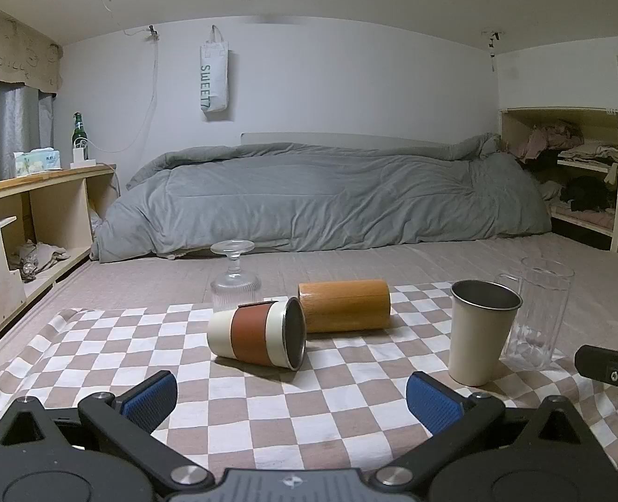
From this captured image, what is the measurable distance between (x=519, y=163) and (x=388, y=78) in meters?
0.798

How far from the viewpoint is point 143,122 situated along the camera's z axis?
1.307m

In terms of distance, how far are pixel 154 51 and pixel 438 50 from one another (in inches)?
53.06

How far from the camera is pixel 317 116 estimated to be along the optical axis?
57.82 inches

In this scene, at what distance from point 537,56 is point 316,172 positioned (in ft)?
4.358

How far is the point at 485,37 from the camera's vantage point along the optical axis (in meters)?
1.321

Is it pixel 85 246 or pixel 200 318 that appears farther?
pixel 85 246

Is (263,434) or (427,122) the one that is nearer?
(263,434)

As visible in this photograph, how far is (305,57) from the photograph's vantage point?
4.547 ft

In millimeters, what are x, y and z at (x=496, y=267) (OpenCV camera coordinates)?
(583, 37, 972)

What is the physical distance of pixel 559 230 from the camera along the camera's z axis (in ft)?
4.683

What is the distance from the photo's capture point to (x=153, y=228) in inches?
40.67

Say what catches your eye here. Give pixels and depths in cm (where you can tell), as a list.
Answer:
- stemmed glass (235, 279)
- low wooden shelf (13, 214)
- grey duvet (321, 195): 120.7 cm
- checked cloth (106, 354): 39.6 cm
- wooden cup (344, 306): 44.9 cm
- green bottle (78, 132): 119.5 cm

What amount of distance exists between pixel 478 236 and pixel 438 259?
36.2 cm

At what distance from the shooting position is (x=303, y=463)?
0.825 feet

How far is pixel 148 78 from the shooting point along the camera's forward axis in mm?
1259

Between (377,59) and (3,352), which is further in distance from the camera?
(377,59)

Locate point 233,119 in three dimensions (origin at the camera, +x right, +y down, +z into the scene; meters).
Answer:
(-0.314, -0.571, 1.397)
